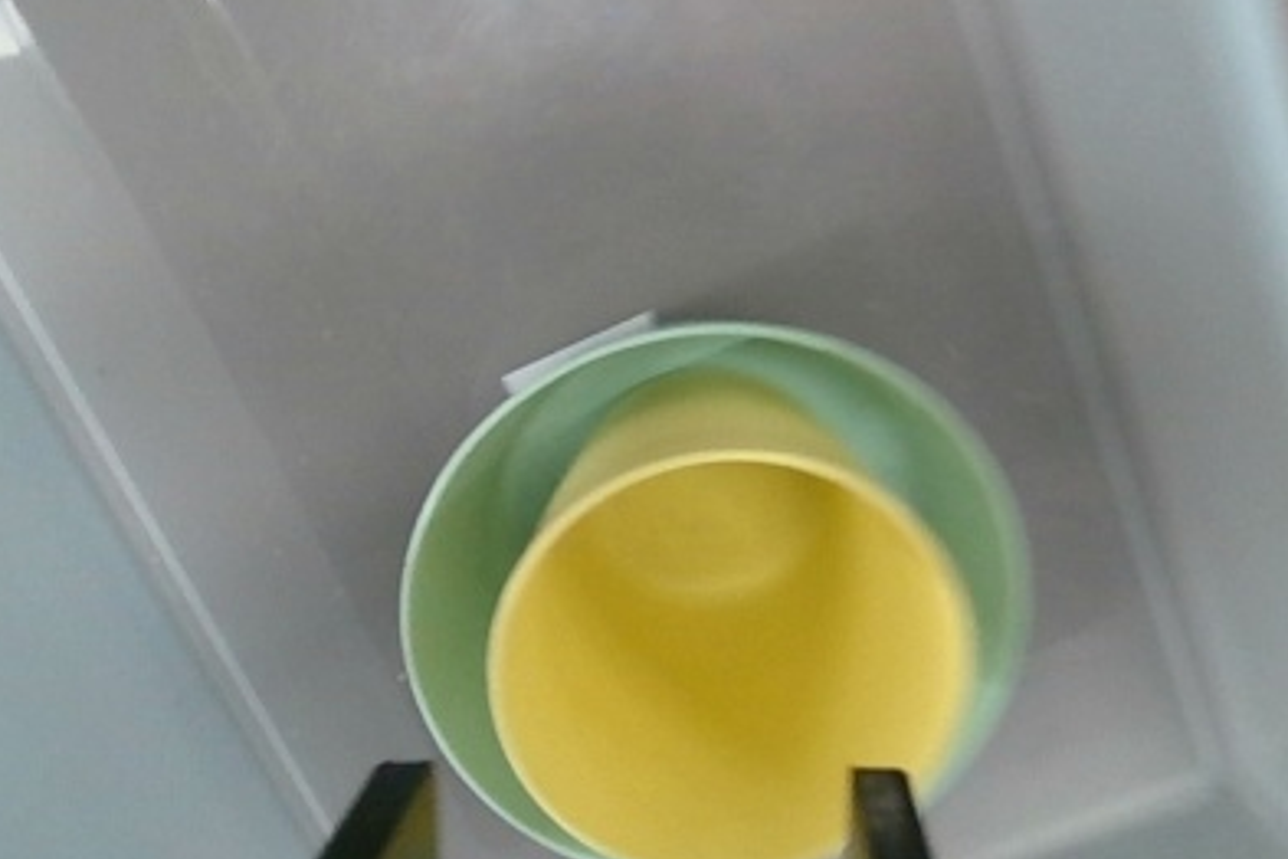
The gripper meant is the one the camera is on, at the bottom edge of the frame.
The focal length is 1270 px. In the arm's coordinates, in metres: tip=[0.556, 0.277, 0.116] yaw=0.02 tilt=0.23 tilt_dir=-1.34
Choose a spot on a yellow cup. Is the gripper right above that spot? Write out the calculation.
Yellow cup: at (729, 627)
Spot straight below the gripper: (646, 487)
Gap right in the picture ≈ 0.016 m
Gap up in the picture ≈ -0.023 m
Picture right, in the arm's axes = (cos(yaw), sin(yaw)) = (cos(0.02), sin(0.02)) = (1.000, 0.020)
Picture up, in the arm's axes = (-sin(yaw), cos(yaw)) = (-0.020, 1.000)
Move = gap right × picture right + gap up × picture up = 0.016 × (1.000, 0.020) + (-0.023) × (-0.020, 1.000) = (0.016, -0.023) m
New position = tip + move = (0.556, 0.277) + (0.016, -0.023) = (0.572, 0.254) m
Length of the move = √(0.016² + (-0.023)²) = 0.028 m
Lined up (within 0.02 m)? 0.028 ≥ 0.02, so no
